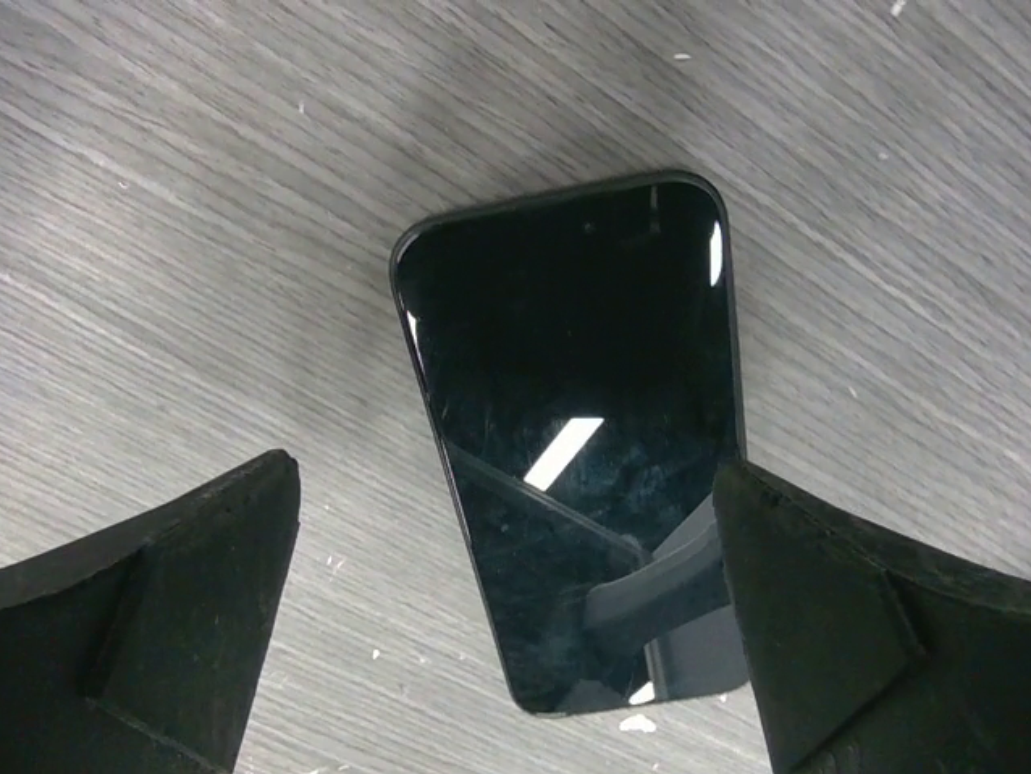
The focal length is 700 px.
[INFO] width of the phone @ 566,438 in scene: 7 cm
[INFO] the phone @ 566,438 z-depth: 17 cm
